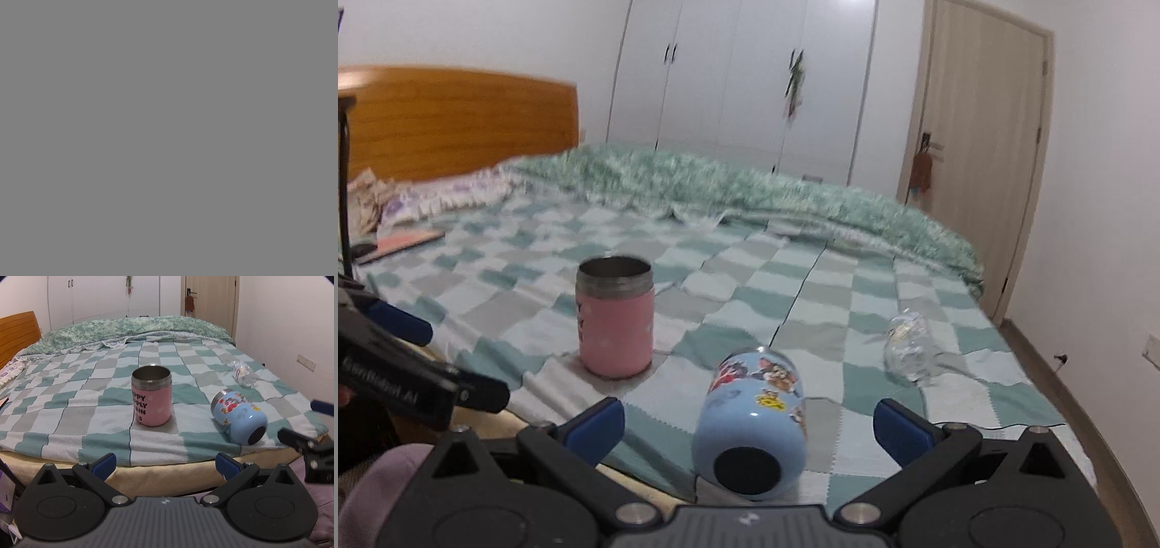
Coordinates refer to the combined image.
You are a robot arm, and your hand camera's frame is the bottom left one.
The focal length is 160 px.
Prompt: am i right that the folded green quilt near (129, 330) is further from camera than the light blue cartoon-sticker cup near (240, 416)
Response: Yes.

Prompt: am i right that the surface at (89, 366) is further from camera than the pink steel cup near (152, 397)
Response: Yes.

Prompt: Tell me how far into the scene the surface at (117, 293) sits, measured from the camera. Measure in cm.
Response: 155.3 cm.

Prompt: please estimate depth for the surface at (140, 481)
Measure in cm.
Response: 24.3 cm.

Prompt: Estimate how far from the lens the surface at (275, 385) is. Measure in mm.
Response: 472 mm.

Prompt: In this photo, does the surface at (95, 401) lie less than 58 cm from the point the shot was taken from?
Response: Yes.

